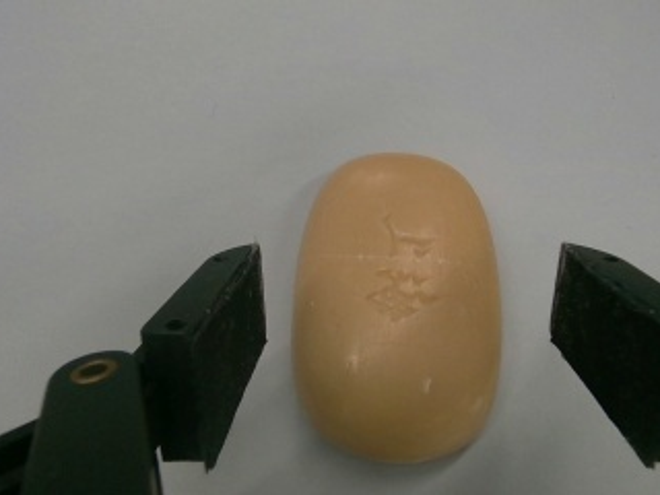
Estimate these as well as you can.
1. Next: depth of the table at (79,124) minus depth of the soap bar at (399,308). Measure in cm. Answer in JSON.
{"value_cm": 6.8}
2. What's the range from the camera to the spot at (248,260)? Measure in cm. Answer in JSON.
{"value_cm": 9.2}
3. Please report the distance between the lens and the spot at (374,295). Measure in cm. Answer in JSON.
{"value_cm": 11.3}
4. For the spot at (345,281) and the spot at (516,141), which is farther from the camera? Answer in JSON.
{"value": "spot at (516,141)"}
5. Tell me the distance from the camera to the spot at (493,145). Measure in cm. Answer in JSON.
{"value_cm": 16.5}
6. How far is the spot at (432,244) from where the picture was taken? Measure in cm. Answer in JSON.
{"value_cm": 11.9}
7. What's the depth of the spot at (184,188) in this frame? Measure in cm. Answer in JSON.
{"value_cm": 16.2}
